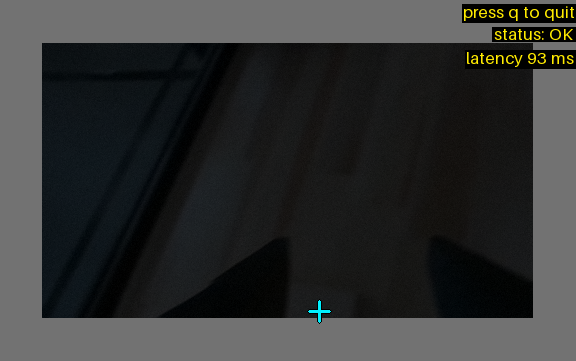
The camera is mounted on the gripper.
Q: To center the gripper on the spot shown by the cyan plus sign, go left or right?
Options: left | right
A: left
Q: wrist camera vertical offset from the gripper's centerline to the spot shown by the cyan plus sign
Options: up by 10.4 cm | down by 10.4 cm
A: down by 10.4 cm
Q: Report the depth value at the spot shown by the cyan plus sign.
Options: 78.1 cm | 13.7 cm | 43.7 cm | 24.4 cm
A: 24.4 cm
